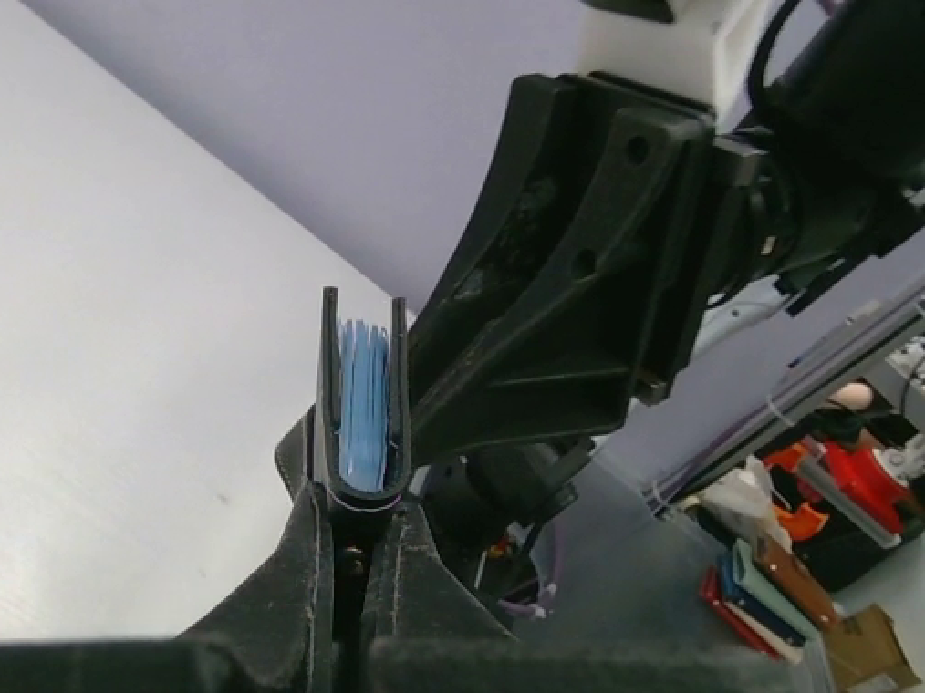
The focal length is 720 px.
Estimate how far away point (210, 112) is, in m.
0.774
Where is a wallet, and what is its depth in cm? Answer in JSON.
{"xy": [778, 564], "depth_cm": 77.3}
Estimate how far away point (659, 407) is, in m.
0.824
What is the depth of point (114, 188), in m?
0.634
